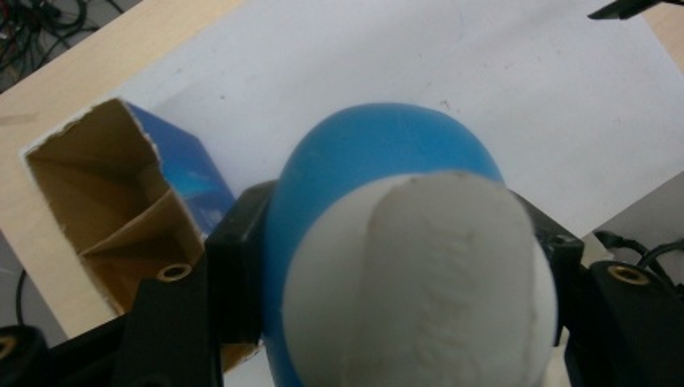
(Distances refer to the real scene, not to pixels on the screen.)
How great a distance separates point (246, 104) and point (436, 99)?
0.816 ft

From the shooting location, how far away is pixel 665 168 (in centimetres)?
44.7

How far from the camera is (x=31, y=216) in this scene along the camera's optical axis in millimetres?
481

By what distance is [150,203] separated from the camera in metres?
0.452

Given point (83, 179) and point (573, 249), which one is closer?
point (573, 249)

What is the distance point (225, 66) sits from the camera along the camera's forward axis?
18.16 inches

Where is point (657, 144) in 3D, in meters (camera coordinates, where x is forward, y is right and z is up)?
(0.446, 0.404, 0.064)

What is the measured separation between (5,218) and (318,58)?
0.486 meters

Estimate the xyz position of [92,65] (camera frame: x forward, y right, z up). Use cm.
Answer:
(47.8, -34.4, 17.7)

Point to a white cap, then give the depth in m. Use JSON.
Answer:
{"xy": [420, 282], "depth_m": 0.057}

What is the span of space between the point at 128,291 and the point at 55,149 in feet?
0.478

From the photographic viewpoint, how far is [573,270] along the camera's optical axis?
3.08 inches

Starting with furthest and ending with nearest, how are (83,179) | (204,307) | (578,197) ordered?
(578,197)
(83,179)
(204,307)

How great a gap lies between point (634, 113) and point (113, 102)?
1.955 ft

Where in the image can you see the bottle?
[379, 152]

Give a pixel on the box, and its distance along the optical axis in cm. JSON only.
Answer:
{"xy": [105, 200], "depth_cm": 37.2}

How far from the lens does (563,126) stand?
449mm

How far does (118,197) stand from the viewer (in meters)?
0.397

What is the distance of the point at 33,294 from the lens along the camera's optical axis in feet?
3.761

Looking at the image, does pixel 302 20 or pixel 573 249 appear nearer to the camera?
pixel 573 249
